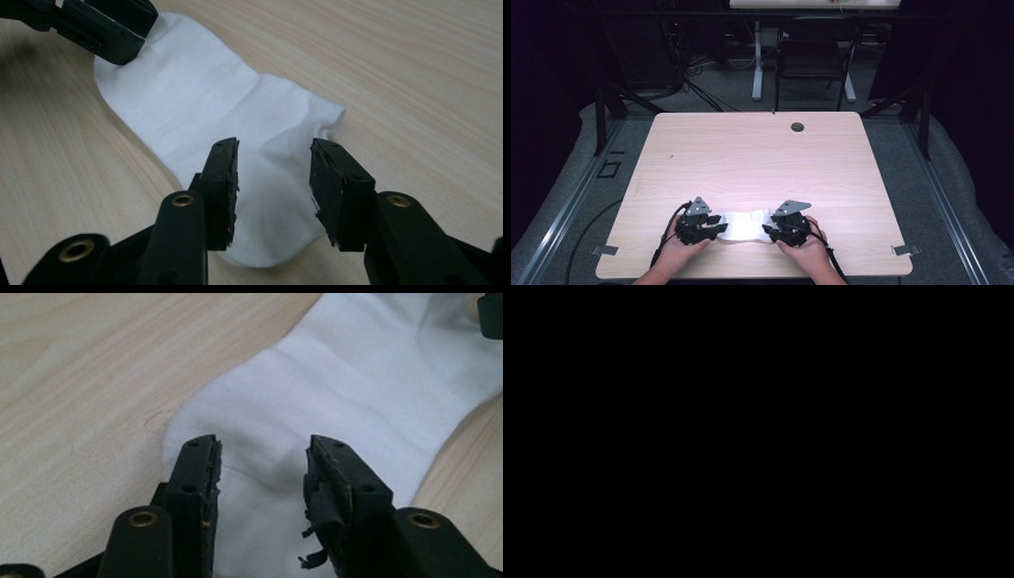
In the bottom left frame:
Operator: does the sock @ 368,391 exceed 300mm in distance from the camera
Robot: nope
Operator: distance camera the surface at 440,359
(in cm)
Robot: Around 17.4cm.
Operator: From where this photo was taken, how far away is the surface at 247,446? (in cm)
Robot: Roughly 10.7cm.
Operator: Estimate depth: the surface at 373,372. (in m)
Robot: Around 0.164m.
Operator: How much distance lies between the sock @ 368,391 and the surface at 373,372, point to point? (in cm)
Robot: The distance is about 1.3cm.
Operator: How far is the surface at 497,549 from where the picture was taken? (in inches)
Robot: Approximately 5.3in.
